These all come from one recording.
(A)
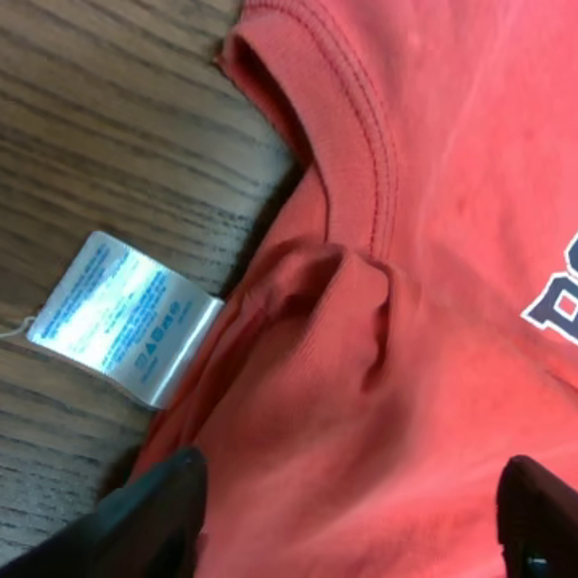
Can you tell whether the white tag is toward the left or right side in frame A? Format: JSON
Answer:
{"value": "left"}
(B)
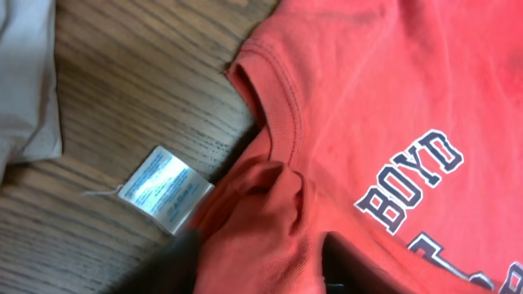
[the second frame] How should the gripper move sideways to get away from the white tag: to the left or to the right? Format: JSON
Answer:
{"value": "right"}
